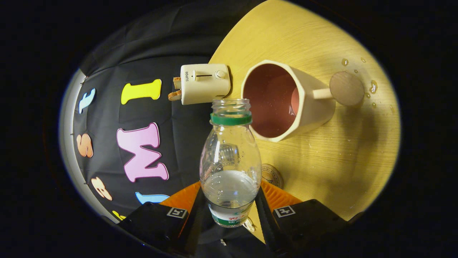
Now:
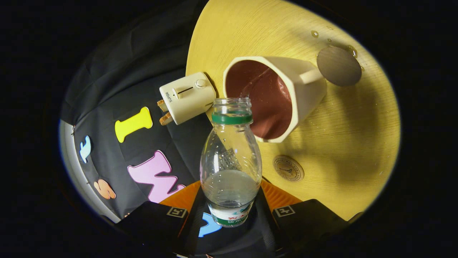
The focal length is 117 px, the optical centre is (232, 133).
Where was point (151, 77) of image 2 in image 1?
[178, 55]
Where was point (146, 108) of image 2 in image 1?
[159, 80]
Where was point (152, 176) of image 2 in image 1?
[138, 145]
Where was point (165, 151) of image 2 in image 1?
[160, 126]
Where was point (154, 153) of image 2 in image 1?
[148, 124]
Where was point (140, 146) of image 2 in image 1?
[139, 114]
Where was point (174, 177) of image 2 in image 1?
[158, 154]
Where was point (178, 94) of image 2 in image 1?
[196, 76]
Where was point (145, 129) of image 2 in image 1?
[150, 99]
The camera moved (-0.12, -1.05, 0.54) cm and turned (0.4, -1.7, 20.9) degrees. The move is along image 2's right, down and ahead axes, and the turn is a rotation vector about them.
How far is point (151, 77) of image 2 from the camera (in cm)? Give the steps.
Match in image 1: (178, 55)
Lens distortion: too large to triangulate
Depth by eye ≈ 65.9 cm
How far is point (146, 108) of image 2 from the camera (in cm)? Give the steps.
Match in image 1: (159, 80)
Lens distortion: too large to triangulate
Depth by eye ≈ 60.3 cm
